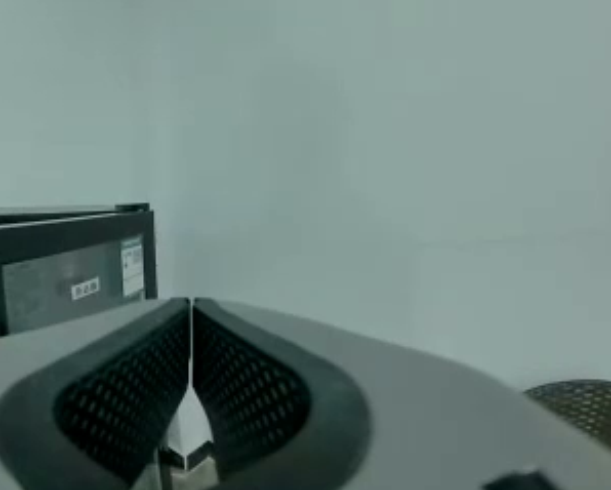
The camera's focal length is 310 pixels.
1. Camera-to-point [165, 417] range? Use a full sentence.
The depth of point [165, 417] is 99 mm.
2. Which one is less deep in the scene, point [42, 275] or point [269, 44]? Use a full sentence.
Between point [42, 275] and point [269, 44], the one more in the foreground is point [42, 275].
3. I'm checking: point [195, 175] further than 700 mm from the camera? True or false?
True.
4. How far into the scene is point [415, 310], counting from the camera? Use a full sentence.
From the lens, point [415, 310] is about 765 mm away.
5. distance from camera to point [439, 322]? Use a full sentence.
In this image, the depth of point [439, 322] is roughly 749 mm.
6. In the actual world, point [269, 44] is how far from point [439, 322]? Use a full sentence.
The direct distance between point [269, 44] and point [439, 322] works out to 825 mm.
